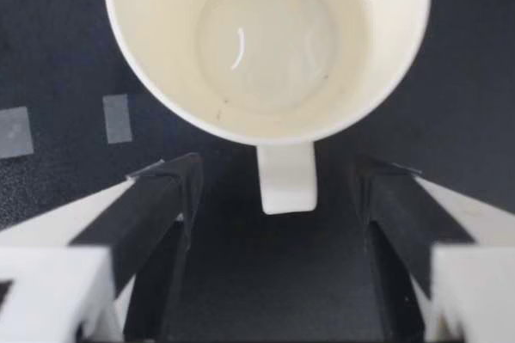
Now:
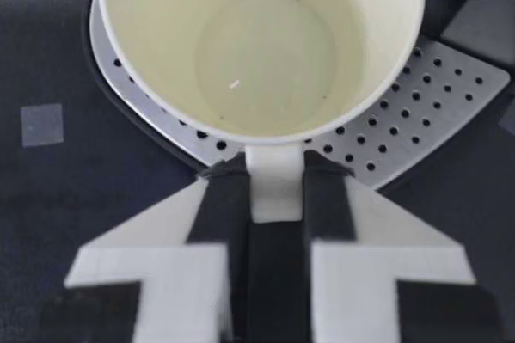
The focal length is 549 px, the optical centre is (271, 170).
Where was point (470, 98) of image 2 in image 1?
out of view
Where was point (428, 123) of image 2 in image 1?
out of view
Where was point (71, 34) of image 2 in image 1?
out of view
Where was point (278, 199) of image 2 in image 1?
moved
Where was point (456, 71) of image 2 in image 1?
out of view
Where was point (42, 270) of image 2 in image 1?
out of view
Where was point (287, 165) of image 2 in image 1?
moved
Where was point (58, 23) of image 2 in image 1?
out of view
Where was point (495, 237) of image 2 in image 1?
out of view
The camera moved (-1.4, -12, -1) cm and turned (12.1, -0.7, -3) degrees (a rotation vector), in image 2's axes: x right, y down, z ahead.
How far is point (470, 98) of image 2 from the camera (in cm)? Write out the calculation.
In image 1: out of view, so can't triangulate
Depth by eye ≈ 22.5 cm
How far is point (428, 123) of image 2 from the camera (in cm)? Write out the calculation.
In image 1: out of view, so can't triangulate
Depth by eye ≈ 22.4 cm
